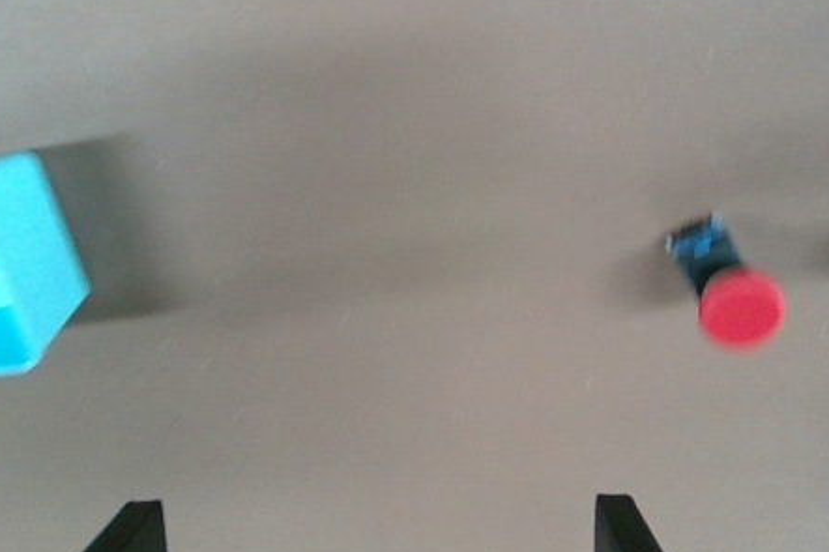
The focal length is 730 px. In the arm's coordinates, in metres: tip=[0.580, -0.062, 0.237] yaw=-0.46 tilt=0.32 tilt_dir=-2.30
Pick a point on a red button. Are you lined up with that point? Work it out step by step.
Red button: pixel (743, 305)
Going straight down, the gripper lands at: (450, 177)
Error right in the picture ≈ 0.138 m
Error up in the picture ≈ -0.037 m
Picture right, in the arm's axes = (cos(yaw), sin(yaw)) = (cos(-0.46), sin(-0.46)) = (0.896, -0.444)
Picture up, in the arm's axes = (-sin(yaw), cos(yaw)) = (0.444, 0.896)
Move = error right × picture right + error up × picture up = 0.138 × (0.896, -0.444) + (-0.037) × (0.444, 0.896) = (0.107, -0.094) m
Goal = tip + move = (0.580, -0.062) + (0.107, -0.094) = (0.687, -0.156) m
Length of the move = √(0.107² + (-0.094)²) = 0.142 m
Lined up (within 0.02 m)? 0.142 ≥ 0.02, so no
